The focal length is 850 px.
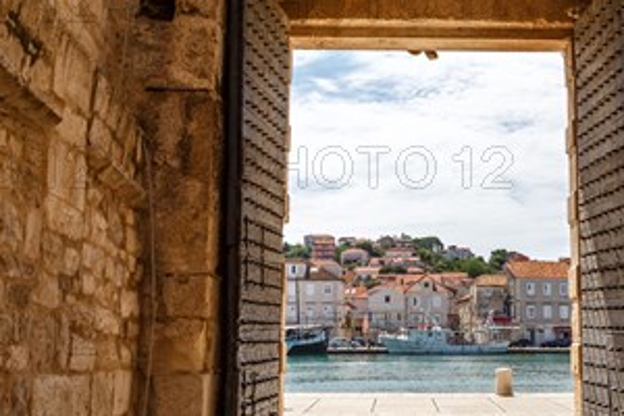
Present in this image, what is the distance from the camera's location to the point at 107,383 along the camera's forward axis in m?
4.09

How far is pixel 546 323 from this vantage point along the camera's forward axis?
6217cm

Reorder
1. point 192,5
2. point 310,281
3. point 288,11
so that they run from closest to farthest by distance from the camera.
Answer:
point 192,5
point 288,11
point 310,281

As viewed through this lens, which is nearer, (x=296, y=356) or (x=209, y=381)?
(x=209, y=381)

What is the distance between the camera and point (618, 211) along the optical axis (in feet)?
16.0

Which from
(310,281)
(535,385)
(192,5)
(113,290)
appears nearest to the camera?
(113,290)

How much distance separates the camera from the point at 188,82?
16.3 feet

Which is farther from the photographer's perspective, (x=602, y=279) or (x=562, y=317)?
(x=562, y=317)

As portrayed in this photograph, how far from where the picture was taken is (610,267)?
16.6ft

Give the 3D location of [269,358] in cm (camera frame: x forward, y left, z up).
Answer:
(542, 26, -95)

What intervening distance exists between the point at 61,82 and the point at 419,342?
6082cm

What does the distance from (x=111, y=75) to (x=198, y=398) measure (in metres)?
1.80

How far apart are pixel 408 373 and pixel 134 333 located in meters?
45.1

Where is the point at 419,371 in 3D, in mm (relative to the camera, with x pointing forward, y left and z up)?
(50078, -6375, -9721)

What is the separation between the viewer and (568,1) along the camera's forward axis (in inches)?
232

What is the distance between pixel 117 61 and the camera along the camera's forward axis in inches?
195

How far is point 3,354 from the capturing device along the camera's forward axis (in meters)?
2.87

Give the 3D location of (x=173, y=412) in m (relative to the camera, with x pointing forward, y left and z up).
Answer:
(4.62, 0.72, -1.08)

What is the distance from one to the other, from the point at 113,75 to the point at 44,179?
5.72 feet

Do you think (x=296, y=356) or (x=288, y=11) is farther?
(x=296, y=356)

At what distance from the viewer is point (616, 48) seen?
16.3 feet

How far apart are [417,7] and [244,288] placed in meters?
2.43

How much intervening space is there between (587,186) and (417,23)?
1661mm
